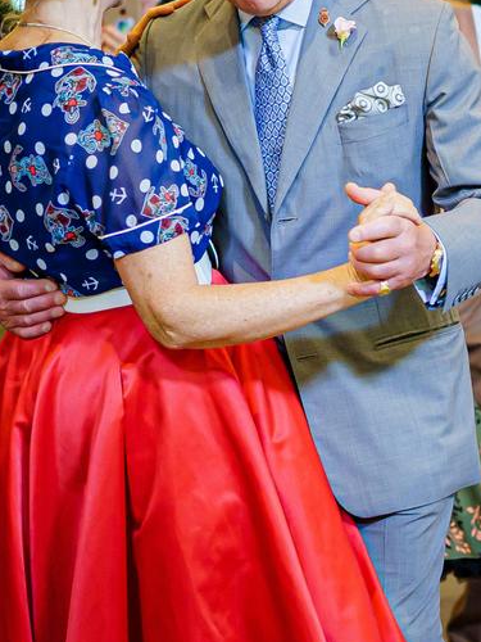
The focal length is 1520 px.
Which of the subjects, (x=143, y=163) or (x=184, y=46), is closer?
(x=143, y=163)

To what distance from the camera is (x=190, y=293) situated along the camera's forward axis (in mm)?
1896

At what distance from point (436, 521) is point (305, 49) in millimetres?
699

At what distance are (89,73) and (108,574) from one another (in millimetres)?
636

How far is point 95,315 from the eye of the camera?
2.06m

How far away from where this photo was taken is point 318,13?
2.13 m

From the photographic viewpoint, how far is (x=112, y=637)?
1954 millimetres

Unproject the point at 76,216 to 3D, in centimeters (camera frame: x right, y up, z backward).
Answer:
(-21, 13, -193)

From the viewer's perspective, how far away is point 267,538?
196 cm

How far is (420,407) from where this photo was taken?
2.14m

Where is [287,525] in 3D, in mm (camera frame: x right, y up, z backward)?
(62, -267, -1981)

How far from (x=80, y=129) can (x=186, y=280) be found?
0.75ft

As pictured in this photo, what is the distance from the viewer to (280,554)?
76.4 inches

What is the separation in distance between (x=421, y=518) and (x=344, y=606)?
24 centimetres

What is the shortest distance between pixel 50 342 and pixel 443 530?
2.10ft

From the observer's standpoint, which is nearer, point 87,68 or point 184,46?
point 87,68

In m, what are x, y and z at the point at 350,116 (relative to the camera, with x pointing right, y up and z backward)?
(0.15, 0.28, -2.09)

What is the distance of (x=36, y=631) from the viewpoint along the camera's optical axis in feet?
6.68

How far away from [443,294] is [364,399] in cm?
23

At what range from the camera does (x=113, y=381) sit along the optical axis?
2.00 m
